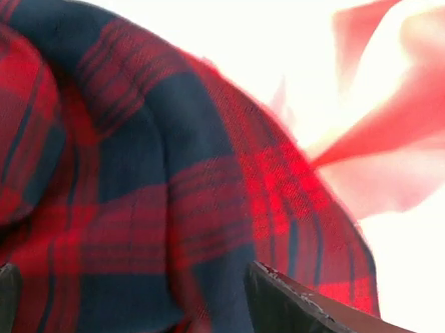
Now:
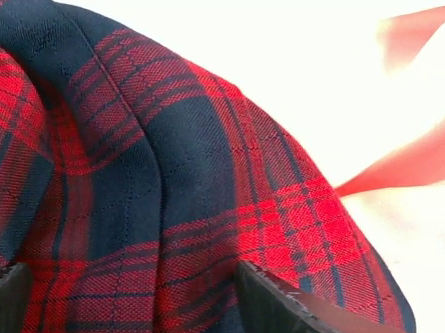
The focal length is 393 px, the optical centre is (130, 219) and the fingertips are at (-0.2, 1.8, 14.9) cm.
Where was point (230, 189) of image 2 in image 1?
[220, 147]
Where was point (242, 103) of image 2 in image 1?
[222, 79]
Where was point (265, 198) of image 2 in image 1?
[249, 155]
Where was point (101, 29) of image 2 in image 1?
[104, 19]
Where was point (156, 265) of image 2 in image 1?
[165, 207]
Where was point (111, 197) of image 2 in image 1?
[119, 152]
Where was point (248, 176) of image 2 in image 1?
[234, 137]
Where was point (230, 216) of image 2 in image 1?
[222, 169]
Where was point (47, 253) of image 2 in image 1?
[67, 201]
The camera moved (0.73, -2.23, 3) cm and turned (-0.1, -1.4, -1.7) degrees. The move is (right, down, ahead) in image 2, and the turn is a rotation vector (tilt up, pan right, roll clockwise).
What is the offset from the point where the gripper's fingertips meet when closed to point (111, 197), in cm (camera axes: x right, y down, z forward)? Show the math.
Same point in image 1: (119, 152)
Lens distortion: small
Without the rotation = (119, 152) rotated by (0.1, 1.4, 1.7) degrees = (131, 151)
Parallax in y = 151 - 197 = -46 px
Pixels from centre = 151 - 219 = -68 px
Depth = (focal length * move down - pixels from centre * move ahead) / parallax = (393 * (-2.23) - (-68) * 3) / (-46) = (-876.39 - (-204)) / (-46) = -672.39 / (-46) = 14.6 cm
Right of the camera = (x - centre x) * depth / focal length = (111 - 130) * 14.6 / 393 = -0.7 cm
Down from the camera = (y - centre y) * depth / focal length = (197 - 219) * 14.6 / 393 = -0.8 cm
Offset = (right, down, depth) - fingertips = (-0.7, -0.8, 14.6) - (-0.2, 1.8, 14.9) = (-0.5, -2.6, -0.3) cm
Is that point where the fingertips would close? no
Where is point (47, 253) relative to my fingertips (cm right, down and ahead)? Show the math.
Same point in image 1: (67, 201)
Lens distortion: small
Without the rotation = (67, 201) rotated by (0.1, 1.4, 1.7) degrees = (77, 199)
Parallax in y = 199 - 253 = -54 px
Pixels from centre = 199 - 219 = -20 px
Depth = (focal length * move down - pixels from centre * move ahead) / parallax = (393 * (-2.23) - (-20) * 3) / (-54) = (-876.39 - (-60)) / (-54) = -816.39 / (-54) = 15.1 cm
Right of the camera = (x - centre x) * depth / focal length = (47 - 130) * 15.1 / 393 = -3.2 cm
Down from the camera = (y - centre y) * depth / focal length = (253 - 219) * 15.1 / 393 = 1.3 cm
Offset = (right, down, depth) - fingertips = (-3.2, 1.3, 15.1) - (-0.2, 1.8, 14.9) = (-3.0, -0.5, 0.2) cm
Is that point where the fingertips would close? maybe
